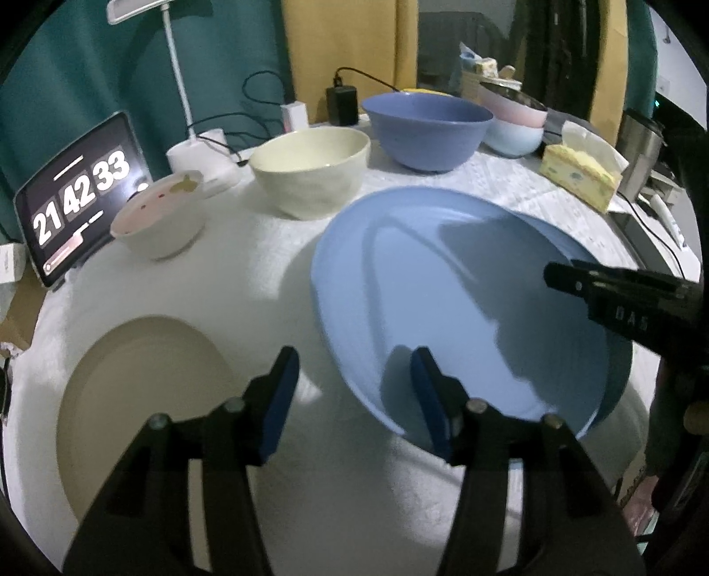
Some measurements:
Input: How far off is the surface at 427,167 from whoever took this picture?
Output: Approximately 28.7 centimetres
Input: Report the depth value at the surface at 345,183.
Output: Approximately 22.5 centimetres
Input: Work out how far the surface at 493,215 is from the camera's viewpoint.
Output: Approximately 19.1 centimetres
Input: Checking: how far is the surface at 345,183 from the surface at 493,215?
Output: Approximately 12.7 centimetres
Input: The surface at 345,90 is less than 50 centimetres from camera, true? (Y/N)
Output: Y
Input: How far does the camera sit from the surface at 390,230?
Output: Approximately 18.6 centimetres
